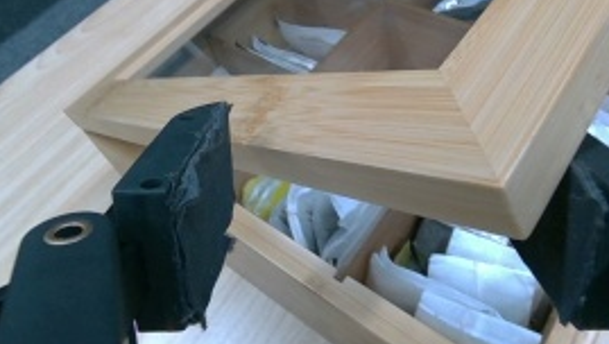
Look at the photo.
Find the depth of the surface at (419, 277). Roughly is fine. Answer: That's 18 centimetres.
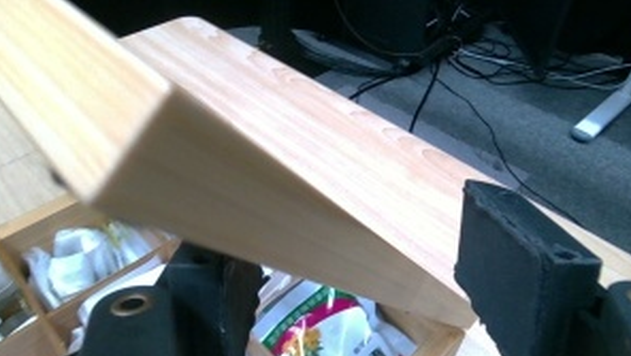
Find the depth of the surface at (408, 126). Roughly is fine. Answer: That's 157 centimetres.
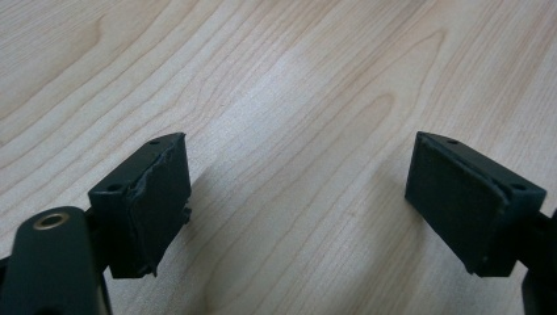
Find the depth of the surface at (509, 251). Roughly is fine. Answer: That's 6 centimetres.
